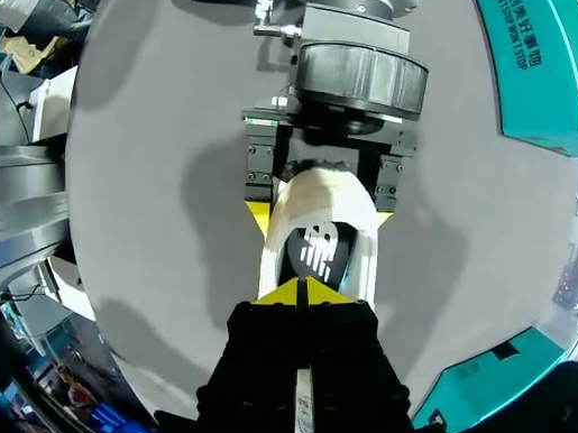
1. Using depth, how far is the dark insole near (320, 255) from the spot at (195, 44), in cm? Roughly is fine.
26 centimetres
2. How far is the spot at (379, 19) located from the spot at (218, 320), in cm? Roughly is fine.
33 centimetres
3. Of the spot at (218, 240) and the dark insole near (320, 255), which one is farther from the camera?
The spot at (218, 240)
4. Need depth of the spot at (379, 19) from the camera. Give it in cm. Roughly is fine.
10 centimetres
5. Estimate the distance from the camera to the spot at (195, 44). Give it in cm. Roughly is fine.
20 centimetres
